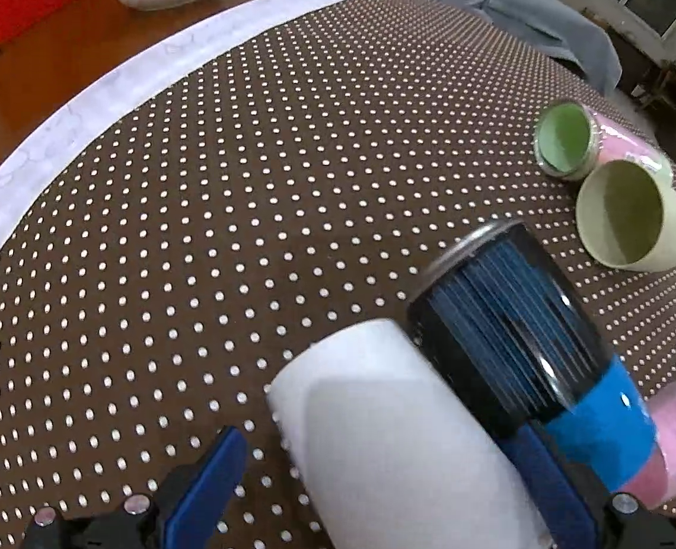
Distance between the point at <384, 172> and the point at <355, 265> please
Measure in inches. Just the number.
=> 3.2
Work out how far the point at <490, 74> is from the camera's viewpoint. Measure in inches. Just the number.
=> 14.8
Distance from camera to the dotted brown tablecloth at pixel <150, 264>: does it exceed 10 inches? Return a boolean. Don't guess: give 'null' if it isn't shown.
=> False
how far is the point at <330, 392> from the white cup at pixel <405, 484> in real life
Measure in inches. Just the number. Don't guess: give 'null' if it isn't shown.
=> 1.5
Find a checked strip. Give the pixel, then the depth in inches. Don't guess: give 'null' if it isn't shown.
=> null
